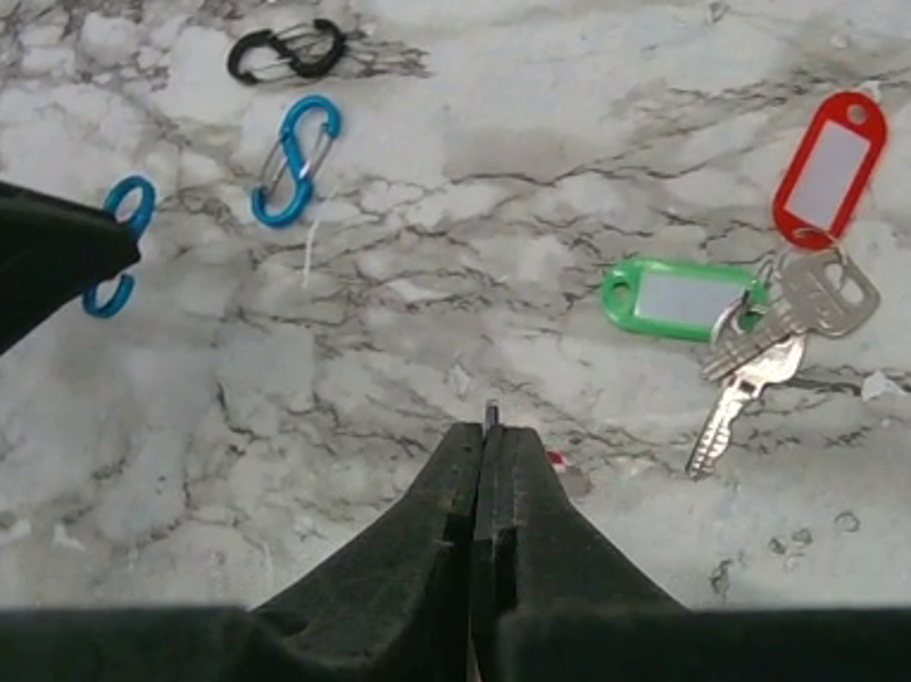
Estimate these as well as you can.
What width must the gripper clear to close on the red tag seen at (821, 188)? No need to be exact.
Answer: I'd put it at 2 cm.
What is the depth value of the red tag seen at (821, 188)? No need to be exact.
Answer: That's 27 cm.
